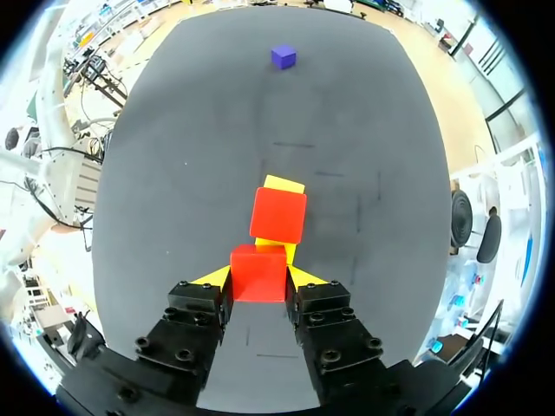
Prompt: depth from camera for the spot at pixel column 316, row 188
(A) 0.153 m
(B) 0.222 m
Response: B

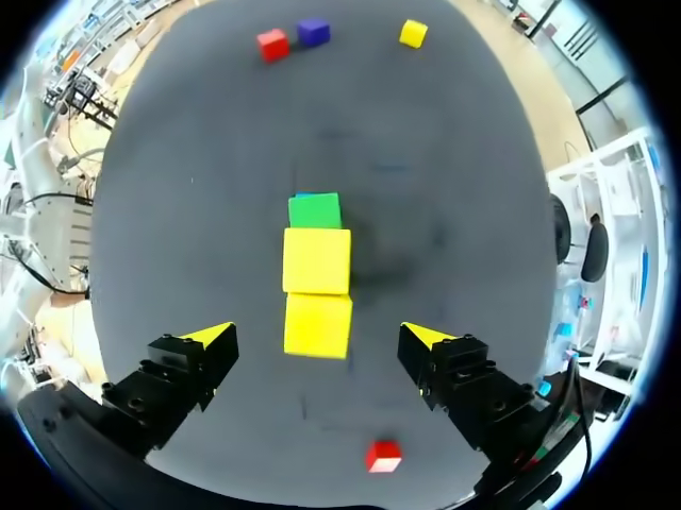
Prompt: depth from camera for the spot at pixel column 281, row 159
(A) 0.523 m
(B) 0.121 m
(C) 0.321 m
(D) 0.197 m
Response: D

